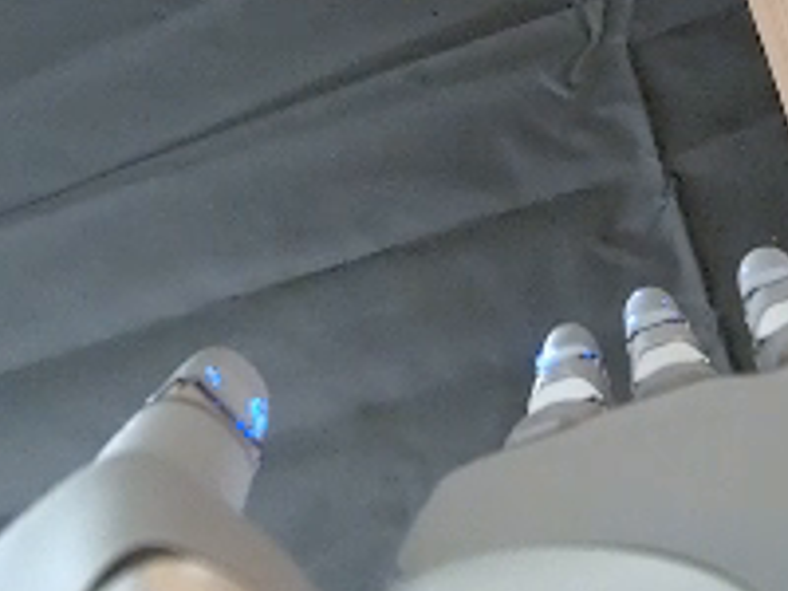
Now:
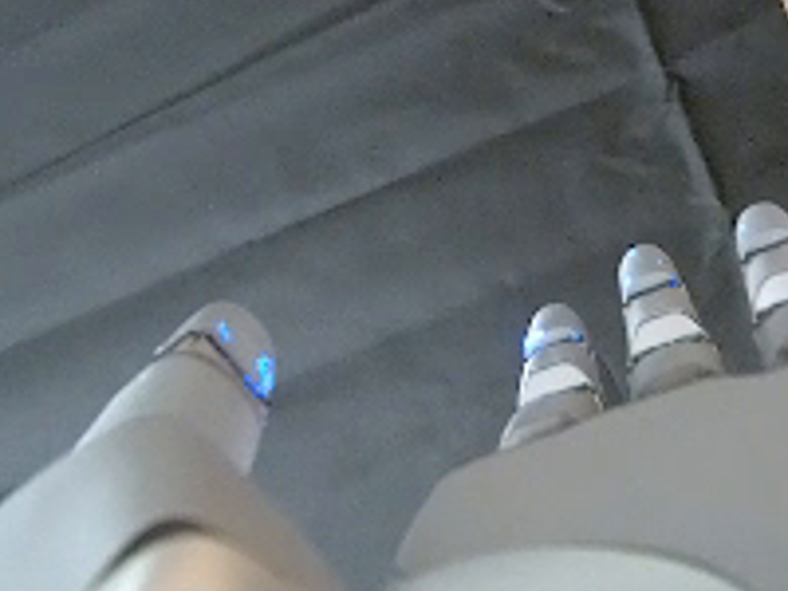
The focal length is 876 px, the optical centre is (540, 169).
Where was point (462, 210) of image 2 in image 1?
[453, 285]
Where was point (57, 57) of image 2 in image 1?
[61, 91]
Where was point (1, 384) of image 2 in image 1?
out of view
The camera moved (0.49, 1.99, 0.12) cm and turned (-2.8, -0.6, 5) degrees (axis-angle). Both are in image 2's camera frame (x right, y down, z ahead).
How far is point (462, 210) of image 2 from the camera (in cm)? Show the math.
In image 1: (453, 285)
Lens distortion: small, but non-square pixels can throw off triangulation
Depth ≈ 54.3 cm
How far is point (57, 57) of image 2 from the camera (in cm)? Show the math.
In image 1: (61, 91)
Lens distortion: small, but non-square pixels can throw off triangulation
Depth ≈ 59.3 cm
